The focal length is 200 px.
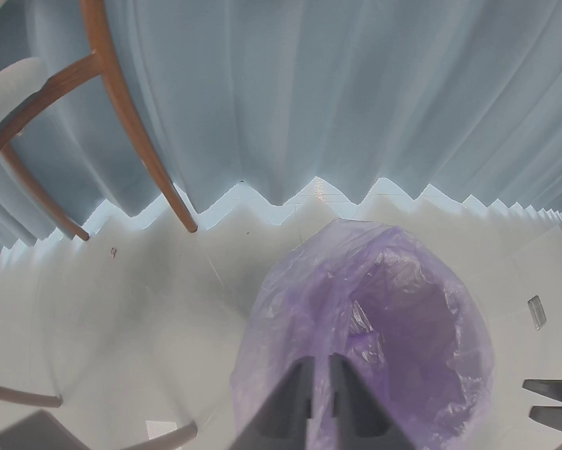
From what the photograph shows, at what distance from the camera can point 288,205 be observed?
1.766 ft

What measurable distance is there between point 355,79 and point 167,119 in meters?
0.32

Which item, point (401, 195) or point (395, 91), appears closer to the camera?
point (395, 91)

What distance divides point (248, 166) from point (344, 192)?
0.24m

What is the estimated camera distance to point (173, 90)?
26.9cm

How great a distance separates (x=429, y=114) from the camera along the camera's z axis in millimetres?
368

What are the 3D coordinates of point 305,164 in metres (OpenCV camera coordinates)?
(0.052, -0.134, 0.449)

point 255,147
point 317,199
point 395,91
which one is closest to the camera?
point 395,91

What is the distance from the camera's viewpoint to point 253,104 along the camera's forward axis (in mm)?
330

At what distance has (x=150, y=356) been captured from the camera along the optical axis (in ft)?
1.08

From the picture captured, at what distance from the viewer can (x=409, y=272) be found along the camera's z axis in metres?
0.16

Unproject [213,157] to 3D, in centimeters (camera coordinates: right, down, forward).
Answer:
(-14.1, -13.9, 41.4)

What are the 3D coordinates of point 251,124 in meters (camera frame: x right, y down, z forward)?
(-0.058, -0.184, 0.365)

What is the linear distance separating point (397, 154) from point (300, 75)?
1.171 ft

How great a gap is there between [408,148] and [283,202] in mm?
356

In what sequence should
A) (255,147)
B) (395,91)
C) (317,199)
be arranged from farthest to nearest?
(317,199), (255,147), (395,91)

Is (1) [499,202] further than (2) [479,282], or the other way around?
(1) [499,202]

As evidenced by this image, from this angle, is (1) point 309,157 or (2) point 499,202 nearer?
(1) point 309,157

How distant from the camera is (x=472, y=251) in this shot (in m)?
0.46

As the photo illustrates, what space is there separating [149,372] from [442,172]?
887 mm

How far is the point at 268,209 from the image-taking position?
0.53 metres

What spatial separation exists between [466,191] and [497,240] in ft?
0.79

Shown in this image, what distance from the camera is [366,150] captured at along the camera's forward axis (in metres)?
0.40
